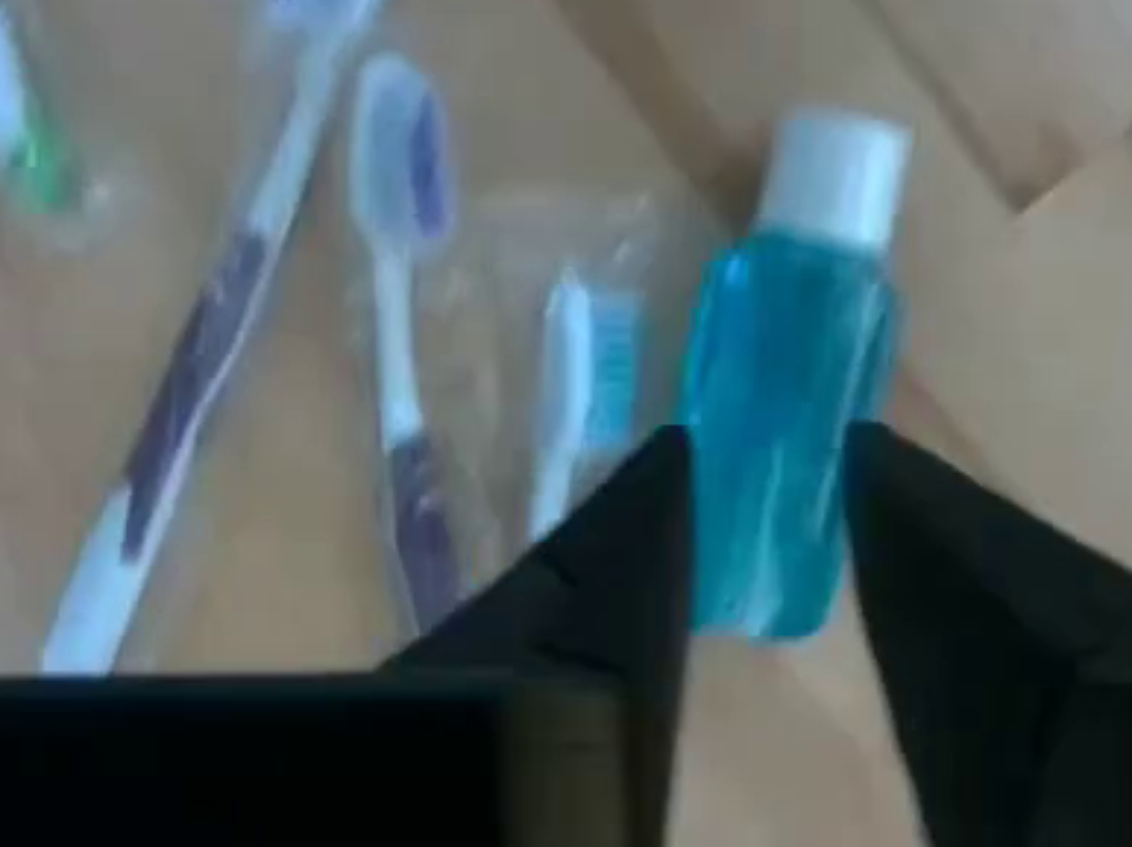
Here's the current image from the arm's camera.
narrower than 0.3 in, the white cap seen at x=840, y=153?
Nope.

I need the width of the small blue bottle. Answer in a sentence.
The small blue bottle has a width of 1.2 in.

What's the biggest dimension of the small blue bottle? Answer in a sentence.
The real-world length of the small blue bottle comes to approximately 3.3 in.

